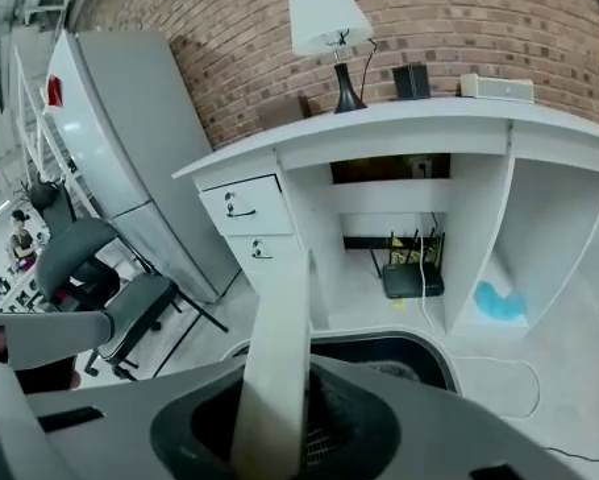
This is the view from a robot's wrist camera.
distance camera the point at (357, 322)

80.1 cm

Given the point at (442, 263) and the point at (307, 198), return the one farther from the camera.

The point at (442, 263)

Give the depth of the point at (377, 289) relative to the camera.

91.2 cm

